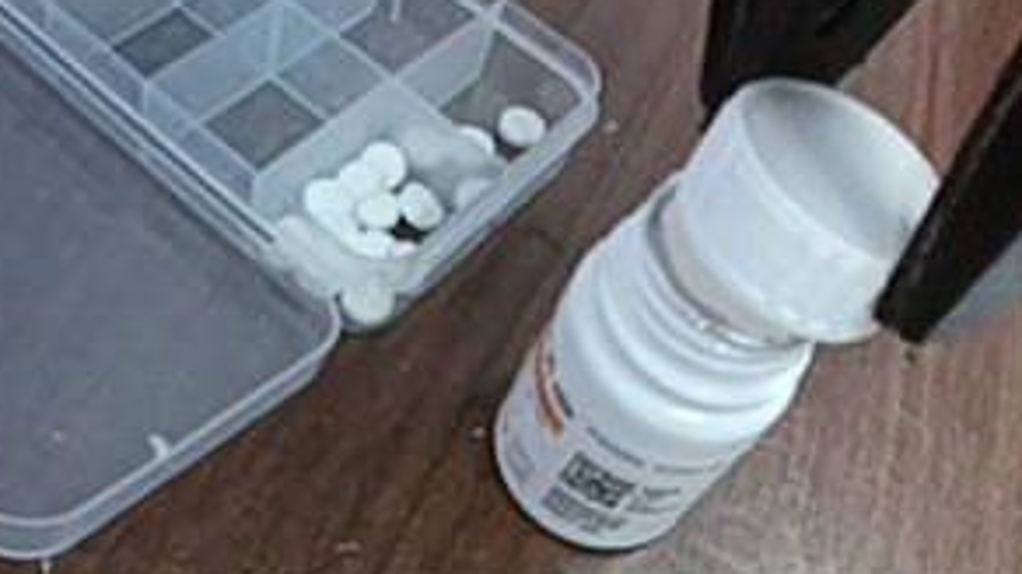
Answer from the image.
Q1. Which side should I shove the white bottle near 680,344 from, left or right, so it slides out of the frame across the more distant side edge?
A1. Right

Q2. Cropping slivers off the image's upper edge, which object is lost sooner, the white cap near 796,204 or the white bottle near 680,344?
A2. The white cap

